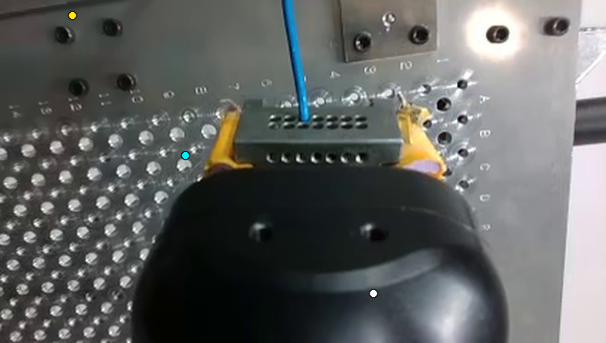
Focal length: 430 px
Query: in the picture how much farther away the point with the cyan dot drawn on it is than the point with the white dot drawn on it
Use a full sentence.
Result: Taking the point with the white dot drawn on it as the reference, the point with the cyan dot drawn on it is farther away by 201 millimetres.
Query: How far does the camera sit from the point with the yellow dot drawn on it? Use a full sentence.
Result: The camera is separated from the point with the yellow dot drawn on it by 248 millimetres.
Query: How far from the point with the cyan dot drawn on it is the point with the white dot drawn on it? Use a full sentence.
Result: The distance from the point with the white dot drawn on it to the point with the cyan dot drawn on it is 221 millimetres.
